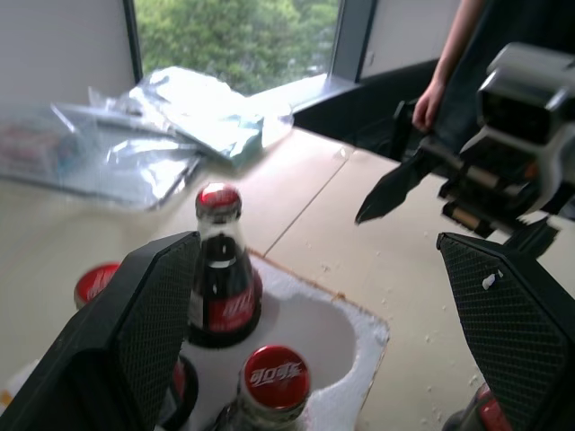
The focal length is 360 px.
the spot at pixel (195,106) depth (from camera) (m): 0.647
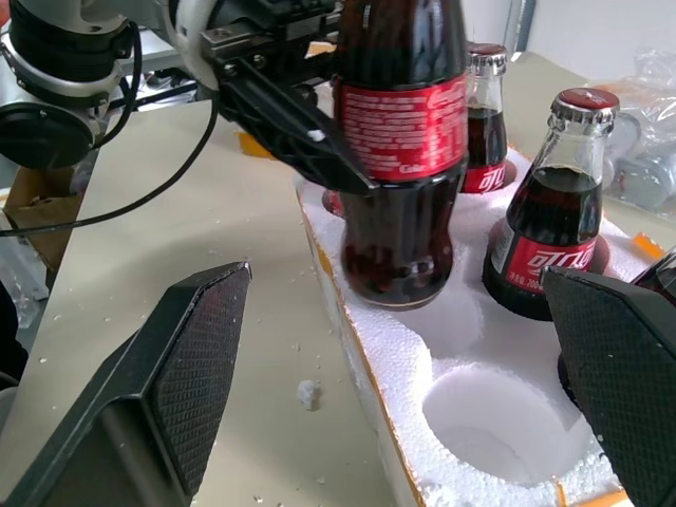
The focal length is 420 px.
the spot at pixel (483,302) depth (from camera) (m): 0.250
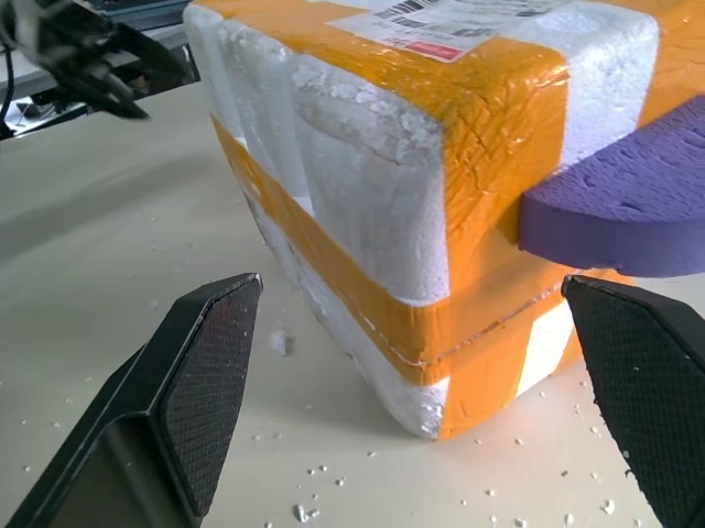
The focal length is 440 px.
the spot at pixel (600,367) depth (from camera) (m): 0.087
